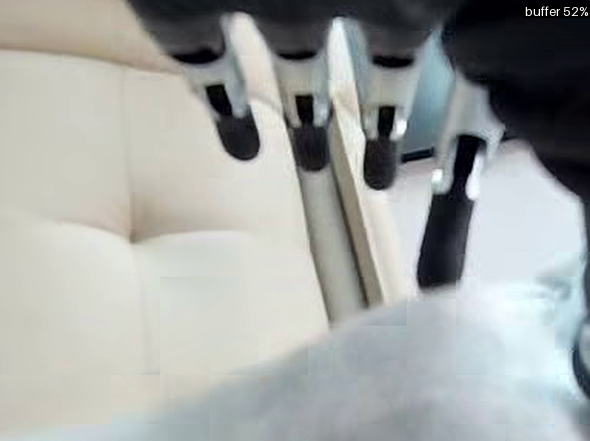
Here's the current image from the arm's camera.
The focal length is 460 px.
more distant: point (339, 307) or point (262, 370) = point (339, 307)
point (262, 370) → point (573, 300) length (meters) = 0.099
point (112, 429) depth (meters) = 0.175
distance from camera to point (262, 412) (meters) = 0.128
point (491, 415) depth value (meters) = 0.090
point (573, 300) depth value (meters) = 0.107
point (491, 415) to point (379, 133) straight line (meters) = 0.100
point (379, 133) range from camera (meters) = 0.160
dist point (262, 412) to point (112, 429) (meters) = 0.077
